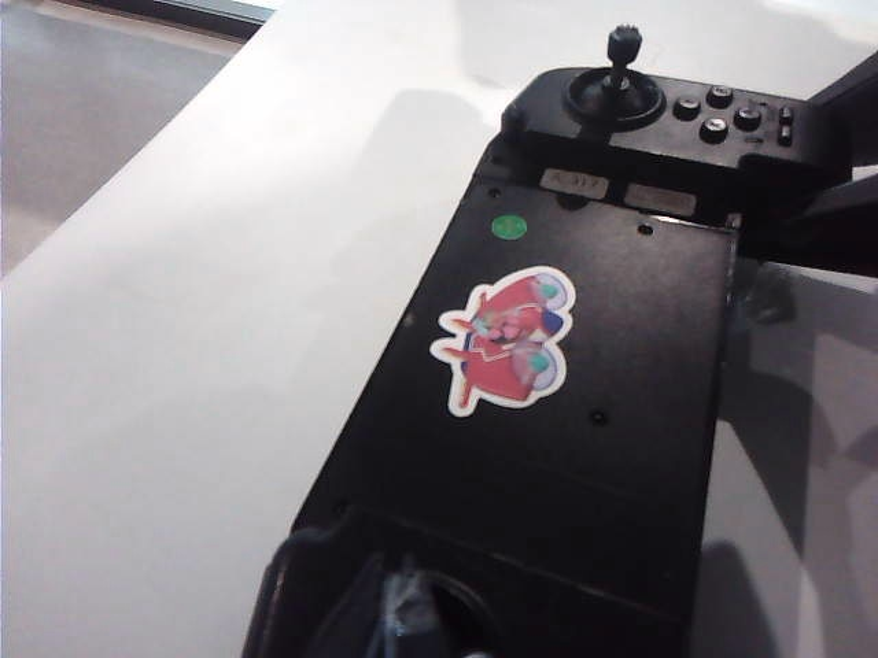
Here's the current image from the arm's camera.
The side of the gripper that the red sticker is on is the right.
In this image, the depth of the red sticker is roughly 158 mm.
